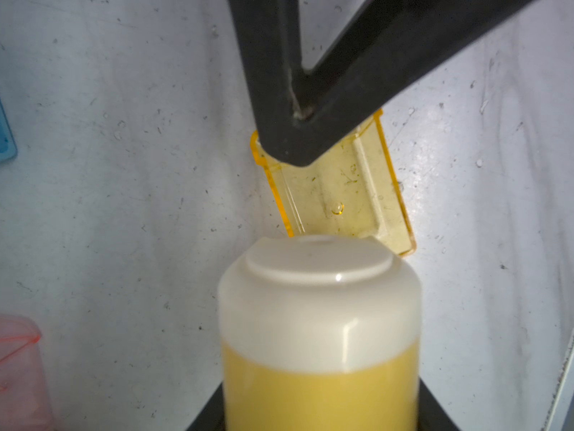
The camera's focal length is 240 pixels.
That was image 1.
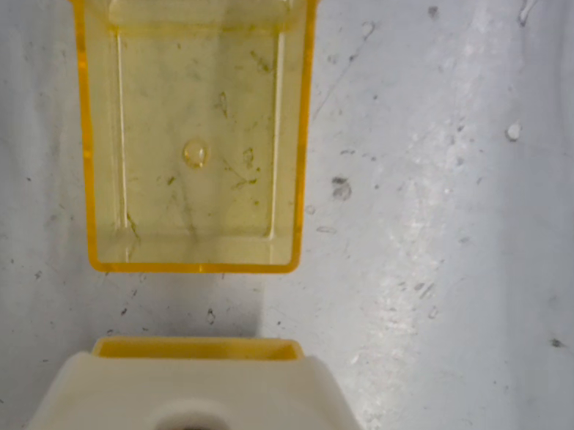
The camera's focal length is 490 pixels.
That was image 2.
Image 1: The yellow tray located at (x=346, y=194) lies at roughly 12 centimeters from the camera.
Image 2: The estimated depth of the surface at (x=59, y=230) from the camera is 12 centimeters.
